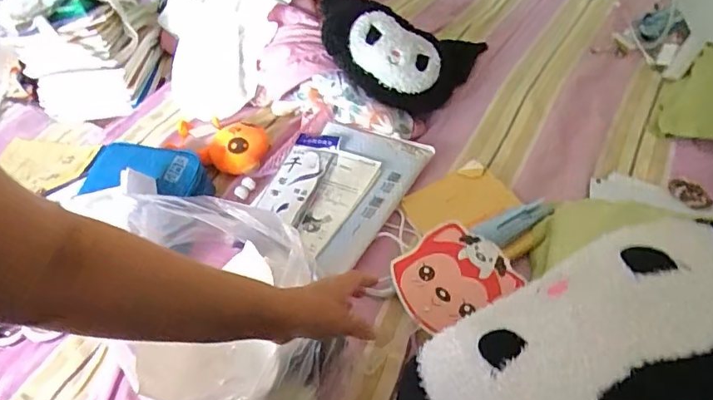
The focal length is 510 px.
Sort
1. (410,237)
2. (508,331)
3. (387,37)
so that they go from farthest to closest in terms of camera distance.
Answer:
1. (387,37)
2. (410,237)
3. (508,331)

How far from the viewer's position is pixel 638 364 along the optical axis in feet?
1.43

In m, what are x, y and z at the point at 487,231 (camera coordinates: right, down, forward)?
(0.212, 0.051, 0.819)

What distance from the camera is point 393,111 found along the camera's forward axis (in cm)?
112.2

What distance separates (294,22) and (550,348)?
1300 millimetres

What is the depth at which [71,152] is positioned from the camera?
4.261 ft

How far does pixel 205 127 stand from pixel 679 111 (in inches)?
39.90

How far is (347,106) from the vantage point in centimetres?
114.2

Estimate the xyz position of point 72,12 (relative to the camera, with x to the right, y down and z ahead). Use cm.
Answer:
(-80.0, -52.8, 143.5)

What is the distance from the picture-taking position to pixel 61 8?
143.4 centimetres

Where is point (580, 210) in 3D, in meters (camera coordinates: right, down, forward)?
(0.365, 0.018, 0.821)

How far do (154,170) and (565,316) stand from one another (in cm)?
80.5

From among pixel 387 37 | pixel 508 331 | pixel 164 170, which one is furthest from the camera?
pixel 387 37

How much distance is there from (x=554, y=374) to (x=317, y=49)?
1056 mm

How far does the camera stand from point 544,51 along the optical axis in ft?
3.96

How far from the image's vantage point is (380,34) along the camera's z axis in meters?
1.22

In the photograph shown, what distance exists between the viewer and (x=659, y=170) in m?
0.89

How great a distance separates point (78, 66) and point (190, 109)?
0.31 m

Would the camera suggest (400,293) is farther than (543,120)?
No

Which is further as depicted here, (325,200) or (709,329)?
(325,200)

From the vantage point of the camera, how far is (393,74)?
43.54 inches

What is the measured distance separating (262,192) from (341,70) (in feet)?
1.26

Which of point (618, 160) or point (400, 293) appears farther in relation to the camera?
point (618, 160)
